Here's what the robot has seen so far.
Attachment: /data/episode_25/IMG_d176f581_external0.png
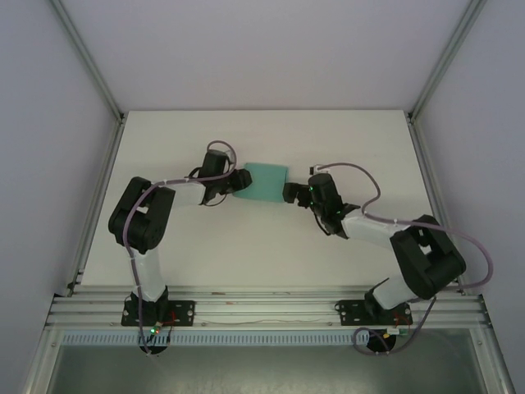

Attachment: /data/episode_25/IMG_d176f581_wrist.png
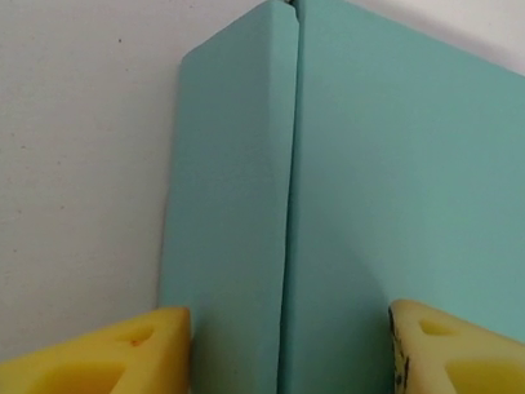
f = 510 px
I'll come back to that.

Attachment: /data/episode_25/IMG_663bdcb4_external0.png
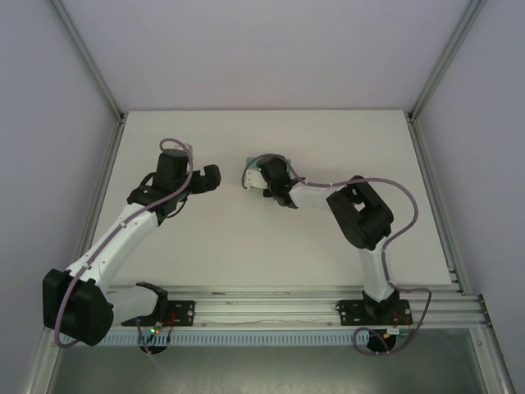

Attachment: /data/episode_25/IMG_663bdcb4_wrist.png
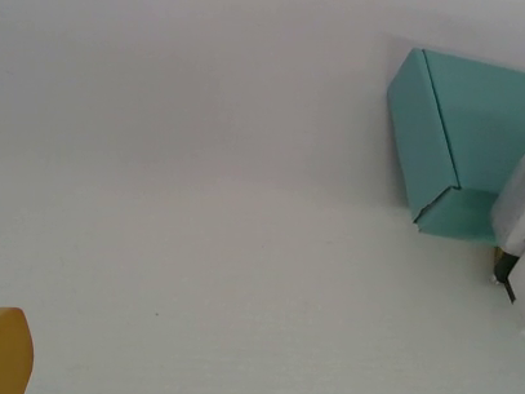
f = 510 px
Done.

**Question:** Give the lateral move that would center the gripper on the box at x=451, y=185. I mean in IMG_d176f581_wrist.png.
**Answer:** right: 3.5 centimetres

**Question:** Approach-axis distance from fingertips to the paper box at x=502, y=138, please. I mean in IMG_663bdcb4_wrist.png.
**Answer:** 19.4 centimetres

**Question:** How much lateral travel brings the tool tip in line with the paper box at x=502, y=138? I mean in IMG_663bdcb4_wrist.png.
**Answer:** right: 12.3 centimetres

